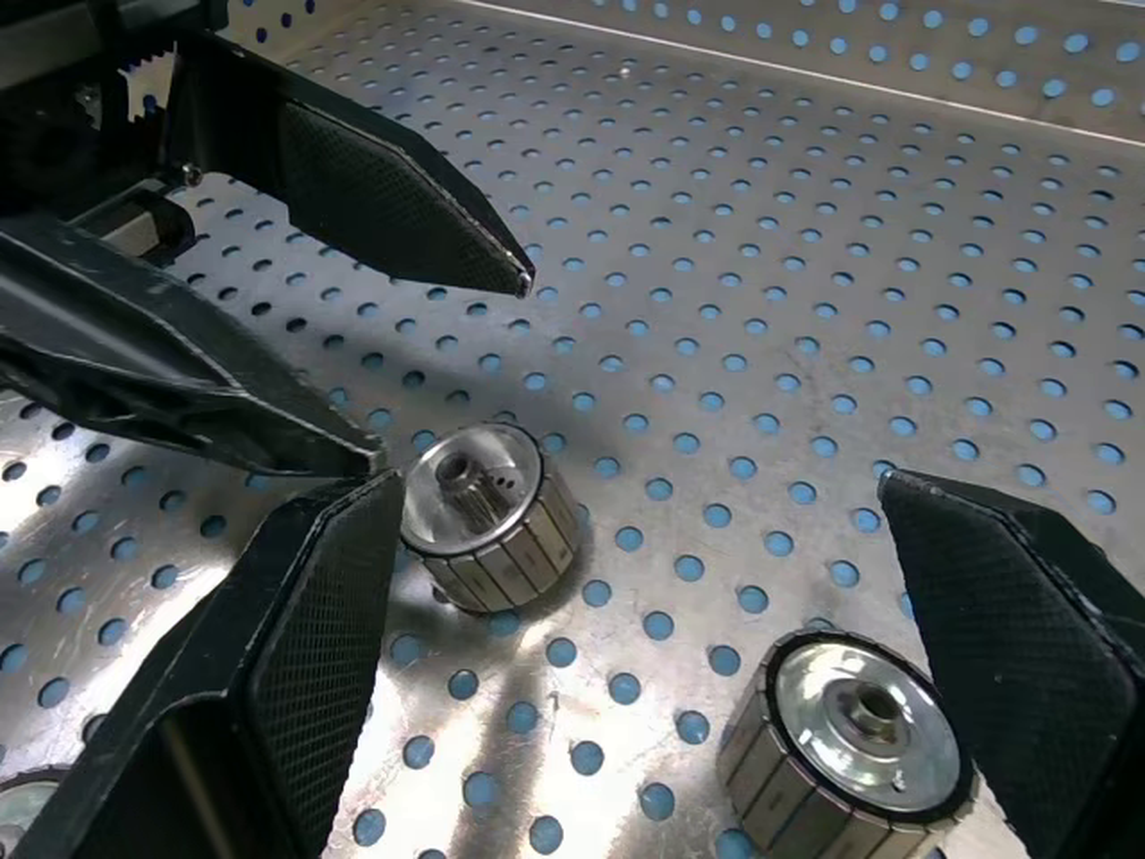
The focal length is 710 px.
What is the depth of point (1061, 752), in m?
0.066
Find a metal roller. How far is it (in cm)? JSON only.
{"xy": [491, 527], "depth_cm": 13.3}
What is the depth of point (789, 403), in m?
0.179
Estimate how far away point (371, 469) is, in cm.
9.1
